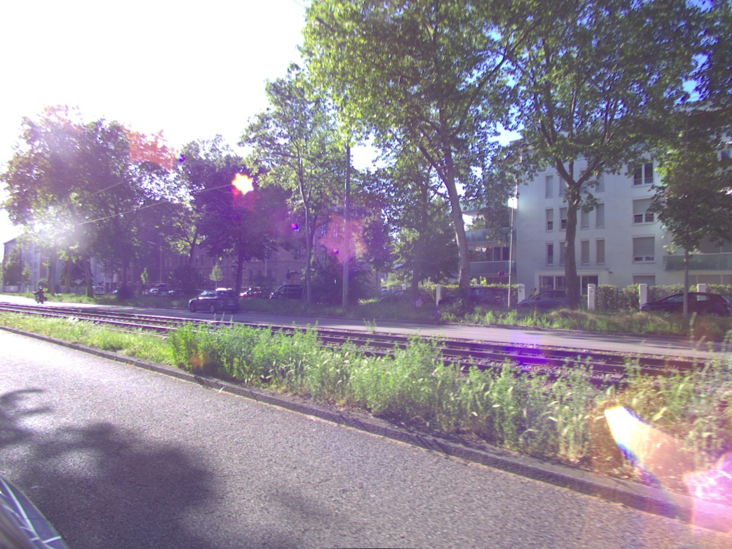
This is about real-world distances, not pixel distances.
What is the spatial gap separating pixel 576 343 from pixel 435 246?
32.9m

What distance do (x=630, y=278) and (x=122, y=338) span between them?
35847 millimetres

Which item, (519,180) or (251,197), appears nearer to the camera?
(519,180)

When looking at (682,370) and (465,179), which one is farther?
(465,179)

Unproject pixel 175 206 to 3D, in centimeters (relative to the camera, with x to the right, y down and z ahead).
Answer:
(-1900, -667, 4616)

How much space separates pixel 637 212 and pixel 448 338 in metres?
29.5

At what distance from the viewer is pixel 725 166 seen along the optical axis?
786 inches

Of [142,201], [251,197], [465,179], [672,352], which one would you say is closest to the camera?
[672,352]

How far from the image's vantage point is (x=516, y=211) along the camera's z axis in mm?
41210

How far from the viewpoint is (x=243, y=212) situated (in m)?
39.2

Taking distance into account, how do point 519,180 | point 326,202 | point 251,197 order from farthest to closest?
point 251,197
point 326,202
point 519,180

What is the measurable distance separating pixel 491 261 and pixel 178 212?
30.6m

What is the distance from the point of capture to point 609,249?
36093mm

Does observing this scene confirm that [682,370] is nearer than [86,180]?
Yes

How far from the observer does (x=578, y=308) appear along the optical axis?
22.9 metres

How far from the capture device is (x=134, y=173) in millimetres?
46935

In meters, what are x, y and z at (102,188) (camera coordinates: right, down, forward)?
(-23.62, -7.53, 41.59)

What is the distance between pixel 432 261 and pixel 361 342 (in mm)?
34991

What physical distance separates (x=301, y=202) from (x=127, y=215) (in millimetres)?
26206

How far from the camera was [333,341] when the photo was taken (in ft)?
42.7

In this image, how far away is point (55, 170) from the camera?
42751 mm

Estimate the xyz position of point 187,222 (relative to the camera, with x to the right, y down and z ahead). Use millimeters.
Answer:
(-17683, -5034, 45861)

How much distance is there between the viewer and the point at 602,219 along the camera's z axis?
36.7 metres
